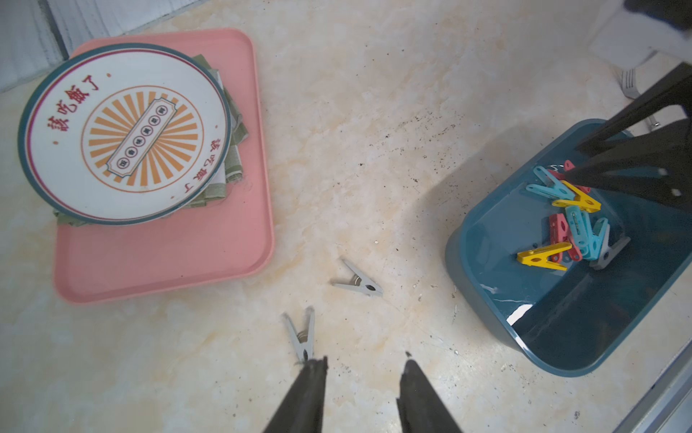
Question: How much farther forward along the approach axis is the grey clothespin @ (x=363, y=284) than the fingertips? [centimeters] Answer in JSON.
Answer: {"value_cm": 14.5}

Question: hand lined up w/ the grey clothespin @ (x=363, y=284) to within 3.4 cm? Answer in JSON.
Answer: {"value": false}

Question: how far left-right is the teal-blue clothespin @ (x=556, y=191) relative to the hand
[centimeters] Answer in JSON. Count right as positive.
Answer: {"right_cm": 24.6}

